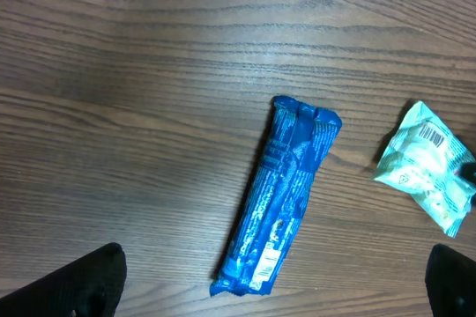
- How far forward until the jaws are level with the green packet at (426, 154)? Tell me briefly.
- The green packet at (426, 154): 170 mm.
- How far does the hand have to reach forward to get level with the barcode at (427, 133)? Tell me briefly.
- Roughly 179 mm ahead of the tips.
- Compute the distance along the gripper's forward axis from the finger tips to the long blue packet at (307, 124). Tell me briefly.
- Approximately 154 mm.
- hmm, the long blue packet at (307, 124)... left of my hand or right? Tell me briefly.
- Right.
